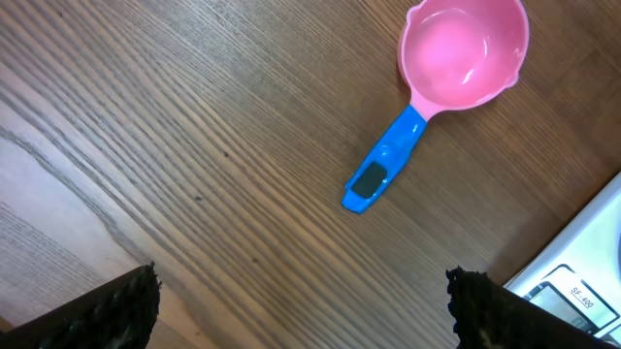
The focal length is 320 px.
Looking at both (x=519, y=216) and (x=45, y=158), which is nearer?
(x=45, y=158)

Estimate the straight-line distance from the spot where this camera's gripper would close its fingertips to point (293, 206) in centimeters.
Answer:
13.8

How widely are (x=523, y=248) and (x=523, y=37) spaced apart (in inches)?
6.25

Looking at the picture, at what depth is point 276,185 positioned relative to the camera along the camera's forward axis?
229mm

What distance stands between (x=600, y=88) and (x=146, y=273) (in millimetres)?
314

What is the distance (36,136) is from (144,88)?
0.270ft

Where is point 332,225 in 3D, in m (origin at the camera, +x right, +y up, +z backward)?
(0.015, -0.037, -0.236)

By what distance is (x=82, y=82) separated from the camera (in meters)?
0.214

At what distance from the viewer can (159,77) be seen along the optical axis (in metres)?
0.216

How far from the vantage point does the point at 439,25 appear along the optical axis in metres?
0.210

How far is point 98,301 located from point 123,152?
0.585 ft

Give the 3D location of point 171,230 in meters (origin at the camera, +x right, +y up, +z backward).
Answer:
(-0.103, -0.040, -0.230)

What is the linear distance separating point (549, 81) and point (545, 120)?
0.093 feet

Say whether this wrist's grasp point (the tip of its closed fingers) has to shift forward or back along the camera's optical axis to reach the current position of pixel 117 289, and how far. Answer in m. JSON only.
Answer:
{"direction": "back", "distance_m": 0.018}

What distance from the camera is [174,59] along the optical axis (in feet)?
0.705

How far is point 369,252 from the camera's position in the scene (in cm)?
24.0

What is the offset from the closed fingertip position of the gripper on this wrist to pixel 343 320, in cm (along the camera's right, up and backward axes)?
(2.6, -8.0, -15.2)

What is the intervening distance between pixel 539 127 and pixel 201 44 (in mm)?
253

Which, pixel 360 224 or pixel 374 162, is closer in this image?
pixel 374 162

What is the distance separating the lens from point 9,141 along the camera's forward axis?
216mm

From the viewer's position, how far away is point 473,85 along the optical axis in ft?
0.689

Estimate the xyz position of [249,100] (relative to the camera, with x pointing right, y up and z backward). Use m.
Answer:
(-0.043, 0.053, -0.221)

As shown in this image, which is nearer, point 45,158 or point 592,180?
point 45,158

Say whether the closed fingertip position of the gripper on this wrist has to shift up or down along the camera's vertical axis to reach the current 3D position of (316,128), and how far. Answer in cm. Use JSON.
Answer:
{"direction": "up", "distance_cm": 6.7}

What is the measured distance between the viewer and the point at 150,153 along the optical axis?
0.222 meters
